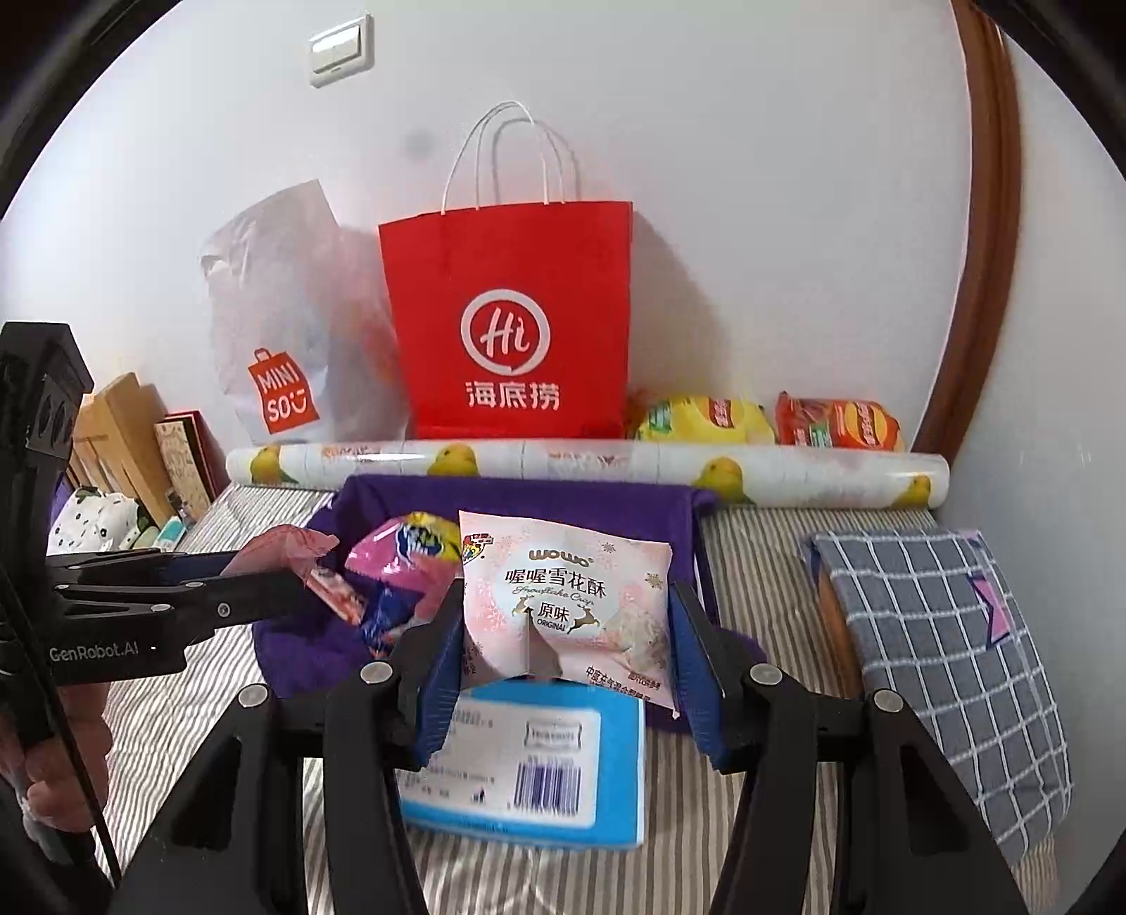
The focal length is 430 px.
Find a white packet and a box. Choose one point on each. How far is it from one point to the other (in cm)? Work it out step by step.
White packet: pixel (563, 591), depth ≈ 10.0 cm
Box: pixel (534, 759), depth ≈ 17.7 cm
Difference across the image ≈ 11.0 cm
Depth difference = 17.7 - 10.0 = 7.7 cm
Straight-line distance = sqrt(difference across the image^2 + depth difference^2) = sqrt(11.0^2 + 7.7^2) = 13.4 cm
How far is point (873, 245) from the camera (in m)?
0.364
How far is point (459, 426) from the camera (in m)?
0.447
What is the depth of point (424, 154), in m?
0.353
